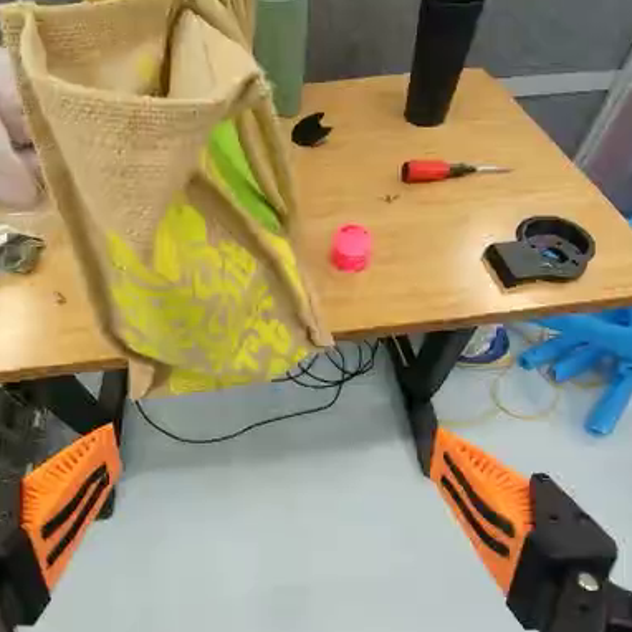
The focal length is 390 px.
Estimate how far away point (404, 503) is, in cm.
101.0
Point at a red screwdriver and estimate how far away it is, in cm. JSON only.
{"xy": [417, 169], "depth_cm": 56.8}
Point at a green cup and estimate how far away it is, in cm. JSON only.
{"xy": [282, 25], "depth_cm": 58.6}
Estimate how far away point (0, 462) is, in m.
0.876
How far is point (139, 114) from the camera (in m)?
0.149
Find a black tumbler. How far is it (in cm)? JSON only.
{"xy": [450, 9], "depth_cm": 53.6}
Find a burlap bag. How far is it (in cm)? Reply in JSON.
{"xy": [219, 321], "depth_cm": 31.3}
